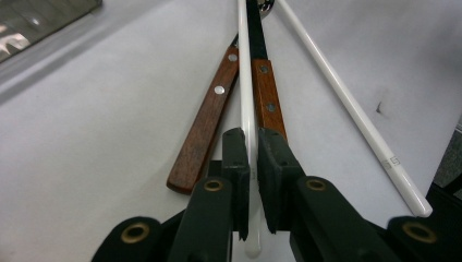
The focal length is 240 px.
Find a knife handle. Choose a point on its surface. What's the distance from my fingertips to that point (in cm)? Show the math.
Where the fingertips would meet: at (250, 147), depth ≈ 11.4 cm
Knife handle: at (187, 169), depth ≈ 12.0 cm
Forward = object depth − fingertip depth = 12.0 − 11.4 = 0.6 cm
Right of the fingertips ≈ -3.1 cm
Down from the fingertips ≈ 1.2 cm
Distance = √(forward² + right² + down²) = √(0.6² + (-3.1)² + 1.2²) = 3.4 cm
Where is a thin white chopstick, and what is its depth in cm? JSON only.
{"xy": [416, 201], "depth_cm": 12.5}
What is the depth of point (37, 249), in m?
0.11
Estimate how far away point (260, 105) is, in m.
0.14
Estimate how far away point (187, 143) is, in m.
0.12
